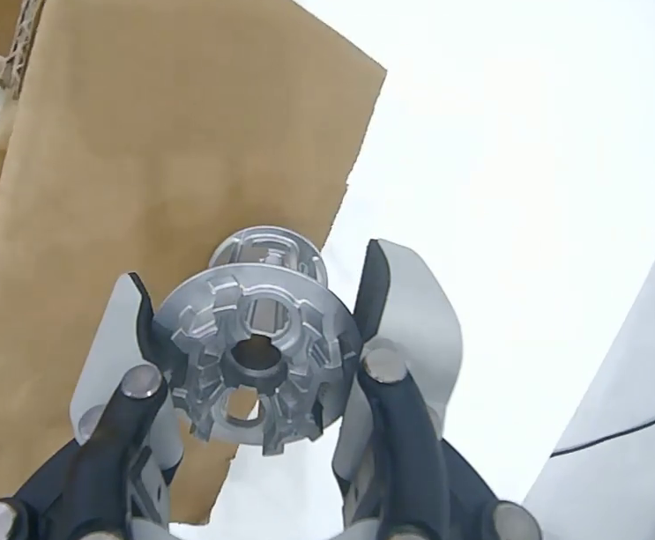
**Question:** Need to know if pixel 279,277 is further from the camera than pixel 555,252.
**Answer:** Nope.

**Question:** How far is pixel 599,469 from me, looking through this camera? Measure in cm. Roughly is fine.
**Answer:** 105

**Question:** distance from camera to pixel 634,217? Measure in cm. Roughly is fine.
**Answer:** 32

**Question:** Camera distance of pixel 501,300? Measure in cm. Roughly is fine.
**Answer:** 32

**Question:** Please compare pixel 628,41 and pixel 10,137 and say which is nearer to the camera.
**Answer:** pixel 10,137

